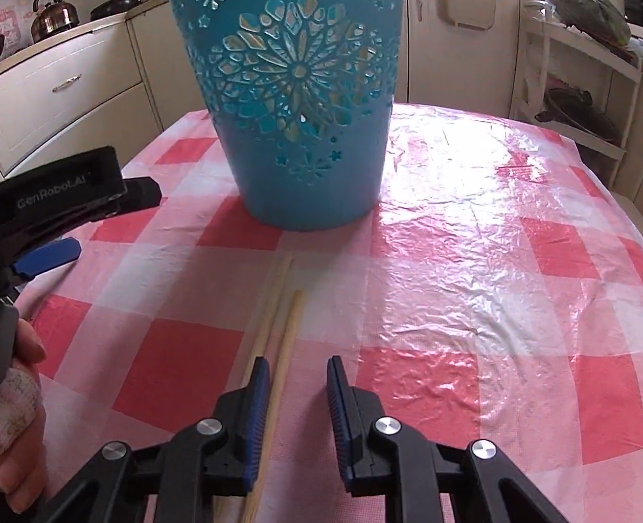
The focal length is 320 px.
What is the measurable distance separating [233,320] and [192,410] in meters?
0.050

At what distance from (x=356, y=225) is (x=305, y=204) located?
0.118 feet

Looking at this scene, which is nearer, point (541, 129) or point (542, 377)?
point (542, 377)

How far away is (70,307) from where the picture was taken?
0.158 meters

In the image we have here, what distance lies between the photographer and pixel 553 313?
0.454ft

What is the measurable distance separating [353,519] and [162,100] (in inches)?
61.66

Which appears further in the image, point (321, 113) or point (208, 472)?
point (321, 113)

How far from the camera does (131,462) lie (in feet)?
0.181

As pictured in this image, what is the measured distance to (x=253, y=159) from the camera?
0.163 meters

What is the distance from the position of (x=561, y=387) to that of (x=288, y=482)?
131mm

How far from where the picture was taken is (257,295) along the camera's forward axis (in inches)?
6.34

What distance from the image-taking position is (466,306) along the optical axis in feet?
0.486

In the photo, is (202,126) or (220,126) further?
(202,126)

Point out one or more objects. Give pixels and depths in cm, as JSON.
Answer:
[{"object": "long pale wooden chopsticks", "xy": [288, 339], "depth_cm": 14.1}]

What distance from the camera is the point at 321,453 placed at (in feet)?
0.338

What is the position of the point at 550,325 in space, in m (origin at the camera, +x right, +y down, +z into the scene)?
(0.124, 0.031, 0.133)

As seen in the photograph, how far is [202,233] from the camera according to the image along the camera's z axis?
0.201 metres

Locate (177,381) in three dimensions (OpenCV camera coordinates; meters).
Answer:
(-0.066, 0.054, 0.126)
